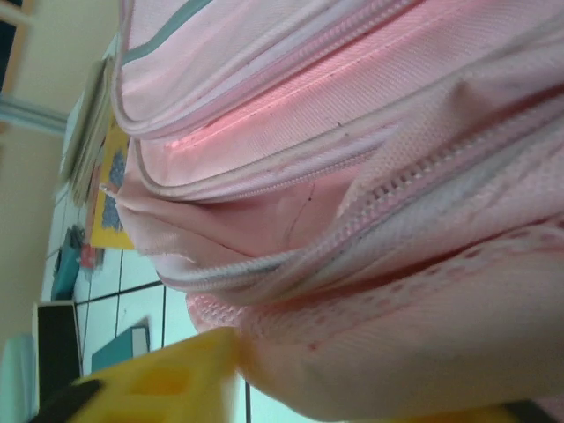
Check which of the surface at (222, 110) and the surface at (130, 168) is farther from the camera. Reply in plain English.
Answer:
That would be the surface at (130, 168).
Does the surface at (408, 83) or the surface at (277, 101) sit farther from the camera? Reply in plain English.
Answer:
The surface at (277, 101) is further away.
distance from camera to the surface at (147, 150)? Reply in plain English.
Answer:
Maybe 172 mm.
